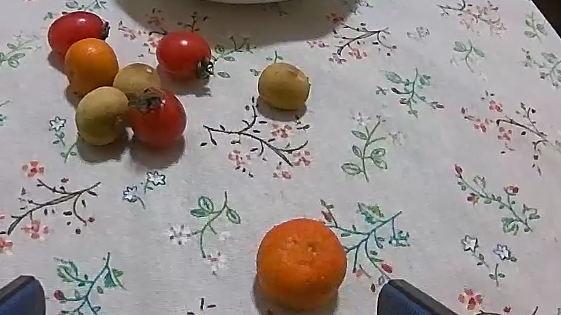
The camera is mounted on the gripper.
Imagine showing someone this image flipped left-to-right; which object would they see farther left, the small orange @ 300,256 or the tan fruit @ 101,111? the small orange
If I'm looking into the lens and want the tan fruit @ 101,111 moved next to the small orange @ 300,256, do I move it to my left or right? left
